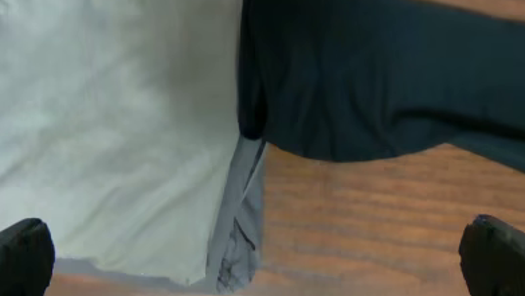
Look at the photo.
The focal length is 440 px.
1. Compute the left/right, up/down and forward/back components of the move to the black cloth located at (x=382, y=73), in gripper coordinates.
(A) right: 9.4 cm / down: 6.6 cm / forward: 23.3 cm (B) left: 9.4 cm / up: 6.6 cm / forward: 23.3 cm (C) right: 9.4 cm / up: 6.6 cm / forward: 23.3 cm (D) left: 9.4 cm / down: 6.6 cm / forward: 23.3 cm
A
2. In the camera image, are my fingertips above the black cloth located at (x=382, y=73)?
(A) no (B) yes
A
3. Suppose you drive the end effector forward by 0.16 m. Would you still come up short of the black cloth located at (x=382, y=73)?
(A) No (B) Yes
B
